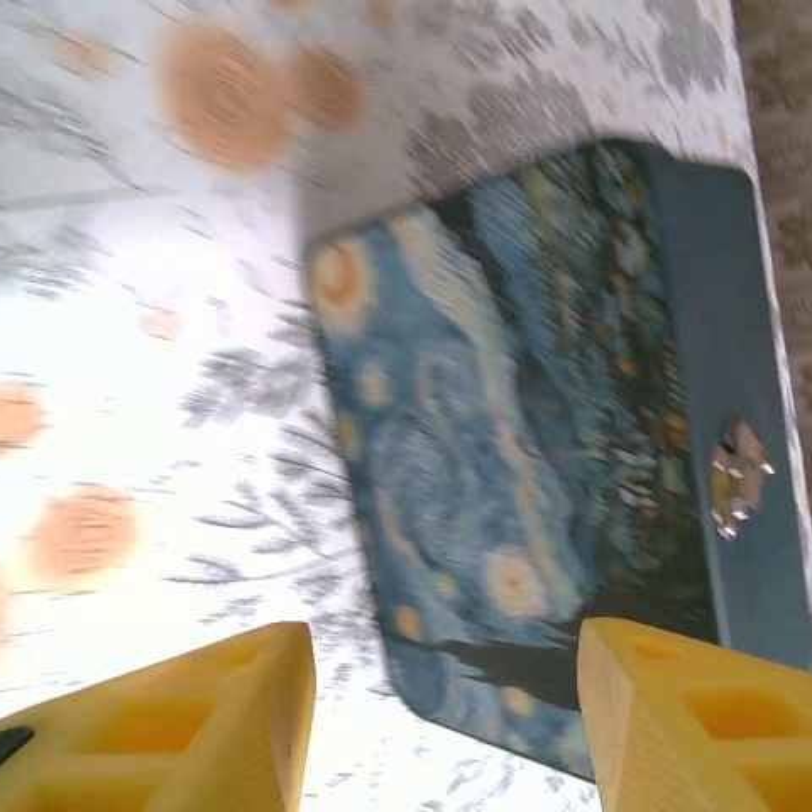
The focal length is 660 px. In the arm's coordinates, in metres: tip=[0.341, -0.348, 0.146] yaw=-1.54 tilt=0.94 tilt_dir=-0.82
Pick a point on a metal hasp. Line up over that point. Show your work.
Metal hasp: at (740, 460)
Spot straight below the gripper: (123, 571)
Gap right in the image ≈ 0.102 m
Gap up in the image ≈ 0.028 m
Image right, in the arm's axes = (cos(yaw), sin(yaw)) = (cos(-1.54), sin(-1.54)) = (0.031, -1.000)
Image up, in the arm's axes = (-sin(yaw), cos(yaw)) = (1.000, 0.031)
Move = gap right × image right + gap up × image up = 0.102 × (0.031, -1.000) + 0.028 × (1.000, 0.031) = (0.031, -0.101) m
Target = tip + move = (0.341, -0.348) + (0.031, -0.101) = (0.372, -0.449) m
Length of the move = √(0.031² + (-0.101)²) = 0.106 m
Lined up to begin with (within 0.02 m)? 0.106 ≥ 0.02, so no
